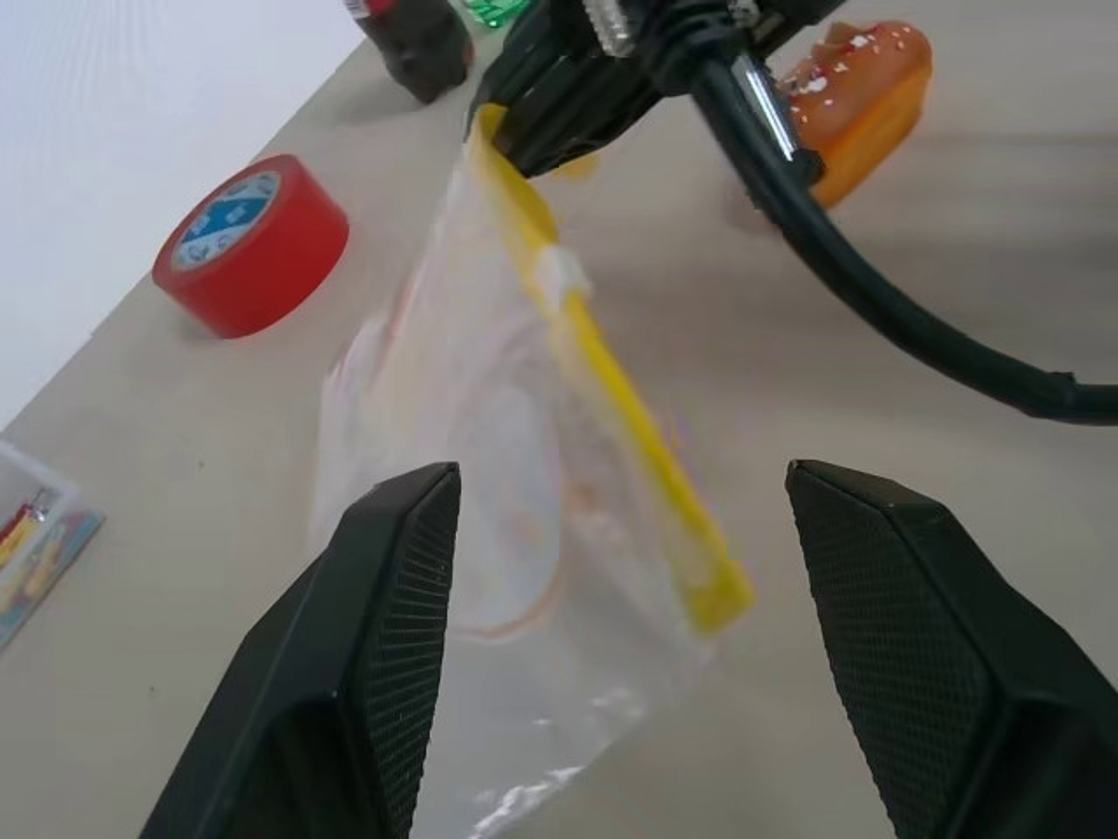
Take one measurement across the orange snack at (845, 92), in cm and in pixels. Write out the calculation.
True span ≈ 4.3 cm
Opposite edges: (811, 58), (897, 144)
Span in pixels = √((897 - 811)² + (144 - 58)²) = 122 px
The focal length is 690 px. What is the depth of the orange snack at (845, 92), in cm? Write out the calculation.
Depth = focal length × true span / span in pixels = 690 × 4.3 / 122 = 24.3 cm
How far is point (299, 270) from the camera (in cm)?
40.4
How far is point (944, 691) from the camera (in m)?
0.064
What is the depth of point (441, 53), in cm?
46.9
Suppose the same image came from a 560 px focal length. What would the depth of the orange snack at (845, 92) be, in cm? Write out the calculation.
Depth = focal length × true span / span in pixels = 560 × 4.3 / 122 = 19.7 cm
